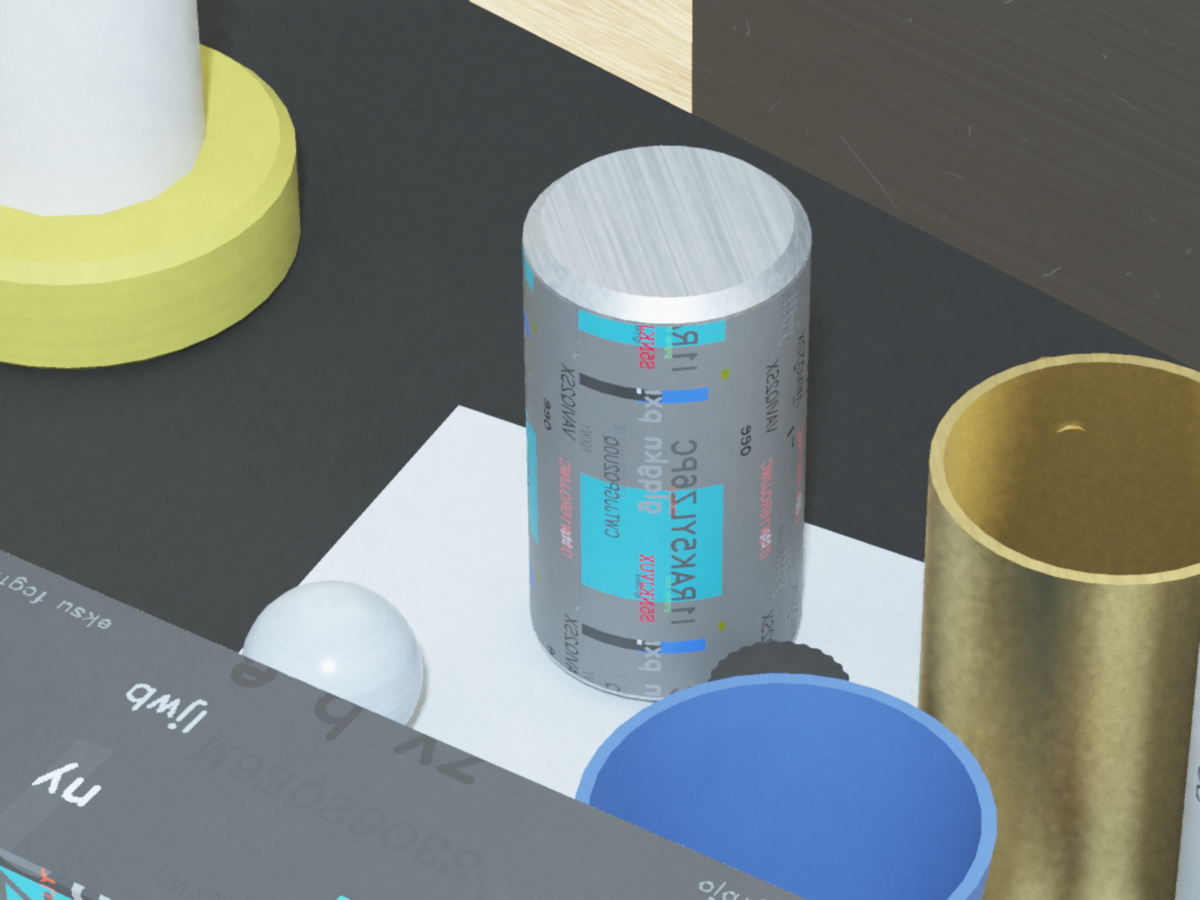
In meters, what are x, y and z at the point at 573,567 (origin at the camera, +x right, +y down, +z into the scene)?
(-0.006, 0.028, 1.151)

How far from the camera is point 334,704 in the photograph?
2.452 feet

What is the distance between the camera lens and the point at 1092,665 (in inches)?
41.15

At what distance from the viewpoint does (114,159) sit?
4.131 ft

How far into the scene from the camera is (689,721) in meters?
1.01

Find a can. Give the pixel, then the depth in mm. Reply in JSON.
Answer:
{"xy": [664, 415], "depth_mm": 1110}

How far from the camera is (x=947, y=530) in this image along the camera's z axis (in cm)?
105.2

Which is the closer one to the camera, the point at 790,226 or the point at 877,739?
the point at 877,739

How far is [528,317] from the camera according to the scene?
1.12 metres

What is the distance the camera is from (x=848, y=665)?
118.1 centimetres

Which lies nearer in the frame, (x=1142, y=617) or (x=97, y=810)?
(x=97, y=810)

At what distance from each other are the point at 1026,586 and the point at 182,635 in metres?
0.32

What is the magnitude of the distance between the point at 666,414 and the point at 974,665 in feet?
0.32

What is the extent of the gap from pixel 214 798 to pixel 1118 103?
0.88 meters

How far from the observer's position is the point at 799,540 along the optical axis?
116.5 cm

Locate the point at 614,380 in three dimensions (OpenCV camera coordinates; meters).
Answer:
(0.003, -0.016, 1.107)

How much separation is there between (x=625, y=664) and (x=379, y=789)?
0.43m
